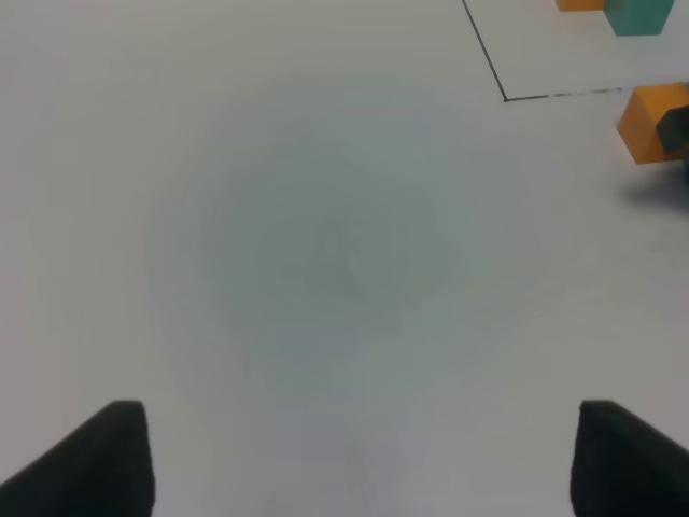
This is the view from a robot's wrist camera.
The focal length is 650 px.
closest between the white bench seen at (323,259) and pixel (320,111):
The white bench seen at (323,259)
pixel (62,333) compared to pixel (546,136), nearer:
Pixel (62,333)
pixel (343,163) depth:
19 inches
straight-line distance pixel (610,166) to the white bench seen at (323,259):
9 inches
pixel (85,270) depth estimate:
17 inches
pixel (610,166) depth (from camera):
19 inches
